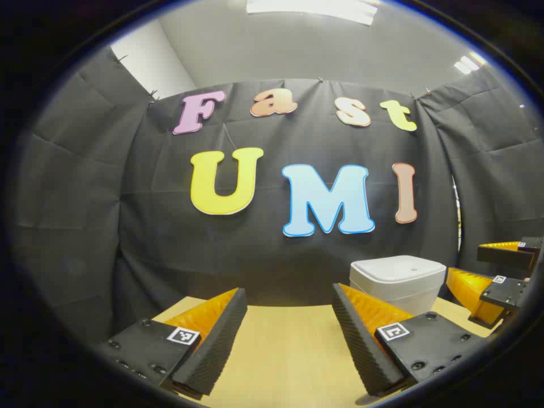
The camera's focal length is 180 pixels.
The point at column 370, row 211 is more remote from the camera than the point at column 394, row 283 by 19 inches.
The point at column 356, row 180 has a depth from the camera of 32 inches.
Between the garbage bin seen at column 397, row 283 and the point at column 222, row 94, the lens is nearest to the garbage bin seen at column 397, row 283.
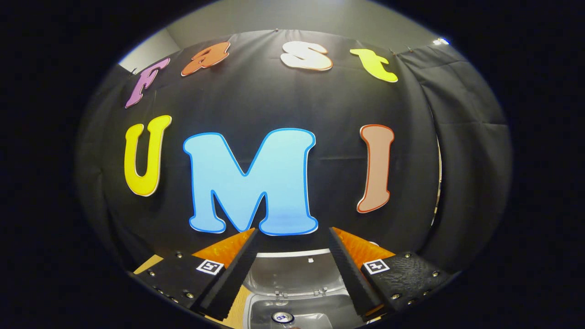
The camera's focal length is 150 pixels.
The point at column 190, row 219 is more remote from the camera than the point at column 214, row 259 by 9 inches.
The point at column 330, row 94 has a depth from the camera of 14 inches.
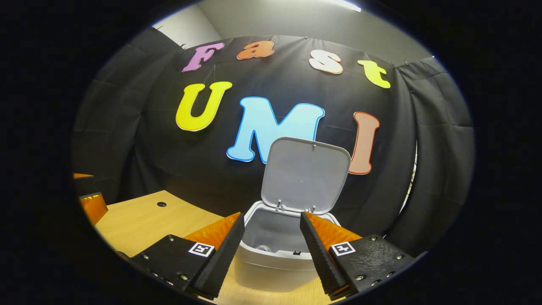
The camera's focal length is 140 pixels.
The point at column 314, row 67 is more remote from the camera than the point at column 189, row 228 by 4 inches.
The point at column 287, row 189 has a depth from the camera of 12 inches.
